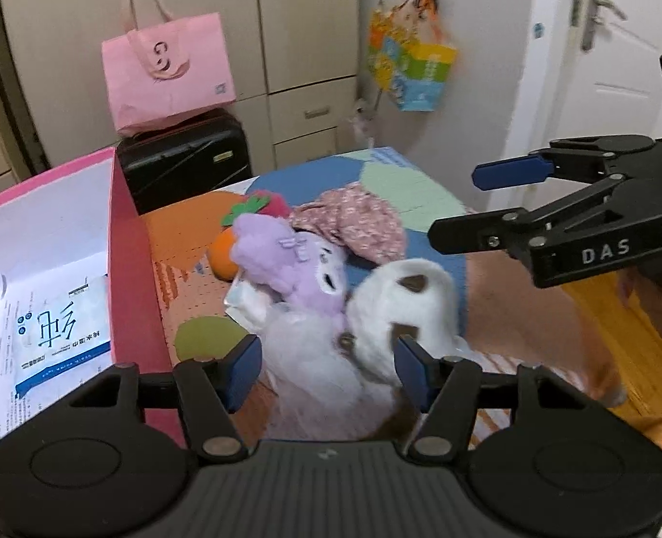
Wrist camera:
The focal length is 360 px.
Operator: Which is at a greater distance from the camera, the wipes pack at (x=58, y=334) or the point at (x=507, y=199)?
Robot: the point at (x=507, y=199)
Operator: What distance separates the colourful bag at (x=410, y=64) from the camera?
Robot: 74.5 cm
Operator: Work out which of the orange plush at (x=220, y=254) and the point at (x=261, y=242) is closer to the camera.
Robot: the point at (x=261, y=242)
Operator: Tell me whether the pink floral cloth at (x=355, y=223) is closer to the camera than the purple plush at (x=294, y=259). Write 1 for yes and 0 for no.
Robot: 0
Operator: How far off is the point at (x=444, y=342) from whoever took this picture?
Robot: 21.3 cm
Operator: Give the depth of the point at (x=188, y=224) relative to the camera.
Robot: 36.1 cm
